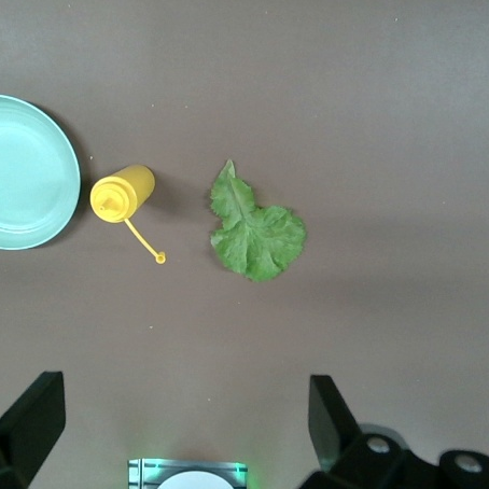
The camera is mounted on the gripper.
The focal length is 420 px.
(1) Would the gripper still be short of the lettuce leaf at pixel (254, 232) after advancing 25 inches in the direction it points? Write 1 for yes and 0 for no.
Solution: 0
(2) What up/down adjustment of the end effector, in its own frame, centers it on the lettuce leaf at pixel (254, 232), in inches? Reply in plain English.
Solution: Offset is 0.5 inches up.
(3) How far do I need to slide sideways to line up with the lettuce leaf at pixel (254, 232), in inches? Reply in plain English.
Solution: Looks like 2.5 inches to the right.
